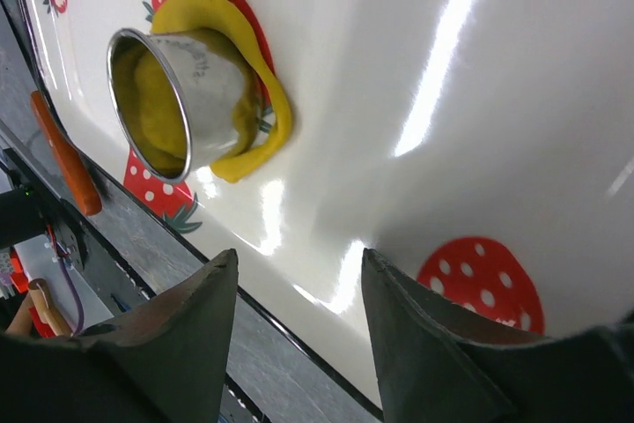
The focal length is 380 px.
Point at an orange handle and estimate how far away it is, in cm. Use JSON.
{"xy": [65, 154], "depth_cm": 31.9}
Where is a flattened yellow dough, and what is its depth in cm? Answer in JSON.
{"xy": [283, 118], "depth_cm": 14.9}
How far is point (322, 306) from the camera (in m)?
0.19
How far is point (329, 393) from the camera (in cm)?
21.8
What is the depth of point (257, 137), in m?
0.16
